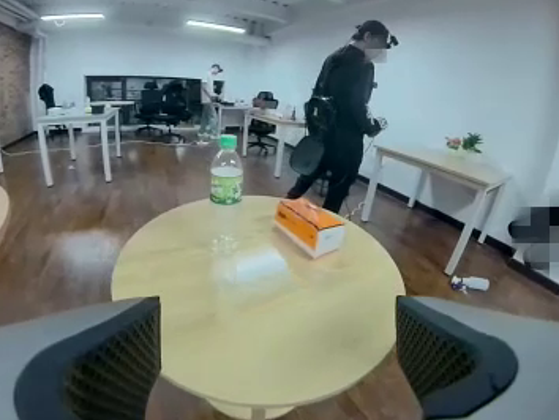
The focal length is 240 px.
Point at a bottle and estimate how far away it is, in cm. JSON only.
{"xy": [228, 171], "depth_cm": 42.0}
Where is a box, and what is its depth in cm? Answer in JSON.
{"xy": [308, 228], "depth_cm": 49.4}
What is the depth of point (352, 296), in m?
0.40
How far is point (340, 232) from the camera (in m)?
0.52
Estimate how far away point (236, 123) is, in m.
6.51
